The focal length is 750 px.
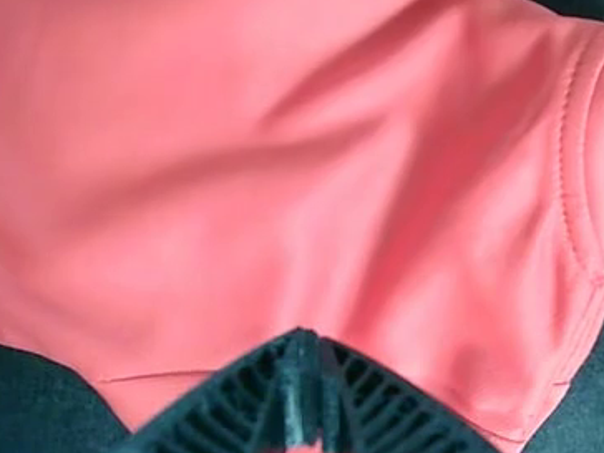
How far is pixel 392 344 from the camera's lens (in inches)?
8.99

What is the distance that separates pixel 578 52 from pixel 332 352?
12.4cm

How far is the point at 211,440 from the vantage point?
10.3 cm

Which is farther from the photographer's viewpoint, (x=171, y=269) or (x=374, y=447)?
(x=171, y=269)

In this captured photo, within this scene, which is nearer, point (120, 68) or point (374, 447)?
point (374, 447)

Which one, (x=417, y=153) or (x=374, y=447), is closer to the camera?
(x=374, y=447)

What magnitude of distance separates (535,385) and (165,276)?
11.6 cm

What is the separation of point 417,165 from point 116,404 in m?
0.122

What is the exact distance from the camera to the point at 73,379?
0.262 m

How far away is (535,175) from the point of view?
20.6 centimetres

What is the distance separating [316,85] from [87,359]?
11.4 cm

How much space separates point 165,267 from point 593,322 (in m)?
0.131

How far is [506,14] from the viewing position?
219mm

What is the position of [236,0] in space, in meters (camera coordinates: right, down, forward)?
(-0.020, -0.068, 0.228)

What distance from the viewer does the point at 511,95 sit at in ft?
0.695

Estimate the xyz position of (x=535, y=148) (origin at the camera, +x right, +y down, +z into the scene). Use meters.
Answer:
(0.064, -0.021, 0.204)

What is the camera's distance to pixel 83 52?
231mm

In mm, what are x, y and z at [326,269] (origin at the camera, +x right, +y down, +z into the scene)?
(8, 14, 236)

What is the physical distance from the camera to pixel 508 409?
0.721ft

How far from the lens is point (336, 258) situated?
0.774ft

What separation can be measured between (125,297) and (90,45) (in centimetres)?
7.7
